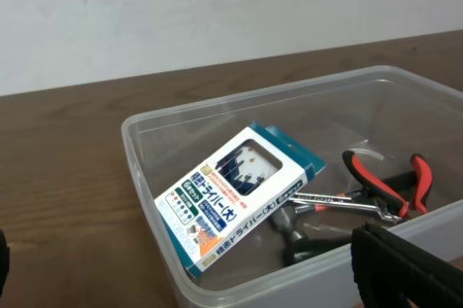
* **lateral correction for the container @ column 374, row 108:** right
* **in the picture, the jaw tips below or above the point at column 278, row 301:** above
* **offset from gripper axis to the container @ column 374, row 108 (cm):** right 22, down 9
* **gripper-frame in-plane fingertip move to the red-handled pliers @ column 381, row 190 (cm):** right 18, down 12
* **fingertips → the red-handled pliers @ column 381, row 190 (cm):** 28
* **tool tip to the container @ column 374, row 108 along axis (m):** 0.29
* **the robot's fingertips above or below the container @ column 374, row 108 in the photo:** below
